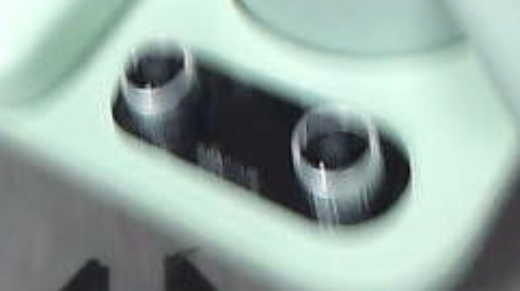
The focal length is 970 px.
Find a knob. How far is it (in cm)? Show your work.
Location: (337, 147)
Endpoints: (337, 106), (337, 223)
Size in pixels = 223 − 106 = 117 px
Physical size ≈ 4.4 cm
Depth = focal length × physical size / size in pixels = 970 × 4.4 / 117 = 36.5 cm
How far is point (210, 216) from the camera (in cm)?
38.1
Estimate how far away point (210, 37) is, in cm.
43.4
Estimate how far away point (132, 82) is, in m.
0.407
